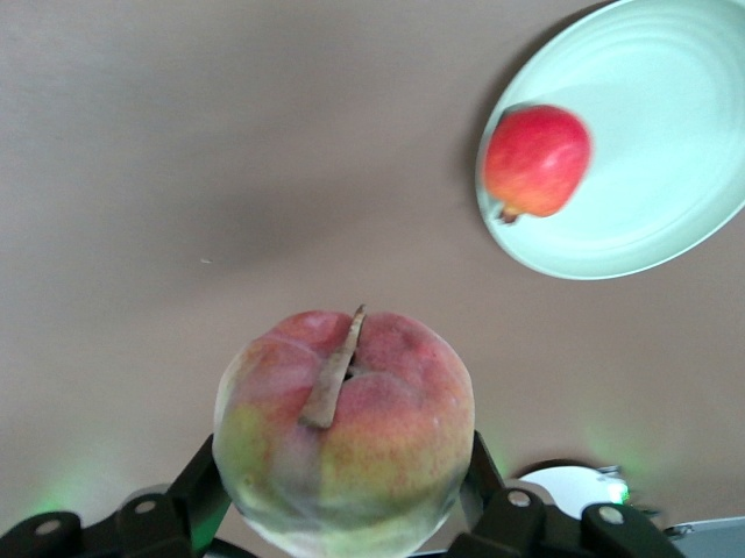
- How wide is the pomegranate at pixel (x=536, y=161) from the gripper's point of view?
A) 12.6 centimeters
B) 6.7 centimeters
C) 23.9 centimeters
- B
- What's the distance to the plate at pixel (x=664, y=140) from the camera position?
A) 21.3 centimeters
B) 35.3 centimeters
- B
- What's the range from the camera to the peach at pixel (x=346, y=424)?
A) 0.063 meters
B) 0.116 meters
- B
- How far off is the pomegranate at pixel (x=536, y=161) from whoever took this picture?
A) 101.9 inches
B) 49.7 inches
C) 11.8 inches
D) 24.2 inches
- C
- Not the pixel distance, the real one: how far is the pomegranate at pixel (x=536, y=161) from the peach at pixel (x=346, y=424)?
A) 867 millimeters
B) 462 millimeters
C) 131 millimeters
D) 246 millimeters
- D
